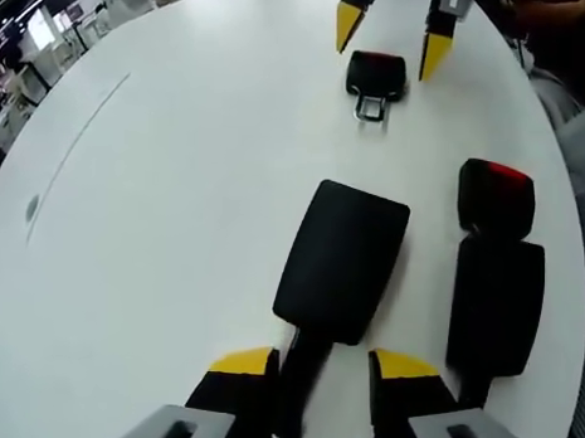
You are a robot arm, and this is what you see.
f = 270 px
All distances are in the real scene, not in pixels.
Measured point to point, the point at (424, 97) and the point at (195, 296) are 24.0 centimetres apart.
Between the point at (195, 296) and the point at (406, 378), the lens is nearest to the point at (406, 378).
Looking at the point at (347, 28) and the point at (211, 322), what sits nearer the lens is the point at (211, 322).
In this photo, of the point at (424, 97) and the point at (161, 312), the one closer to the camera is the point at (161, 312).
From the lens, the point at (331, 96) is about 21.1 centimetres away.
